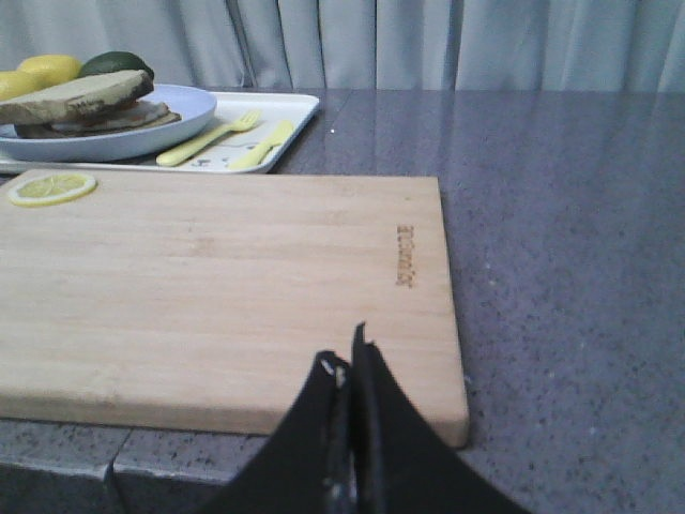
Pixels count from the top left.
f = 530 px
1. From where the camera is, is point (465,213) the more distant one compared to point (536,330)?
Yep.
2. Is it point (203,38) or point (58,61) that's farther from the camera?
Point (203,38).
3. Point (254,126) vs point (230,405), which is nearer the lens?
Point (230,405).
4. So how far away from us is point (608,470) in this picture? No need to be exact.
~189 mm.
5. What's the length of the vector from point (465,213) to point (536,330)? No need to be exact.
~134 mm.
